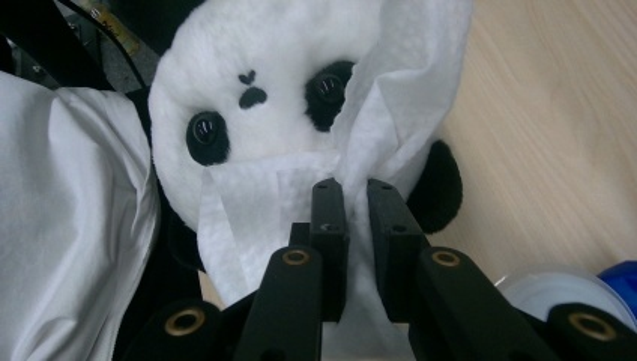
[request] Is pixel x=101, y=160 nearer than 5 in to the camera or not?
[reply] no
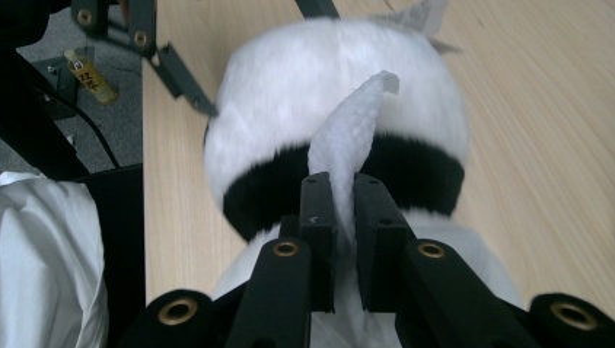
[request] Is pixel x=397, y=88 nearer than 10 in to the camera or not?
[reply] yes
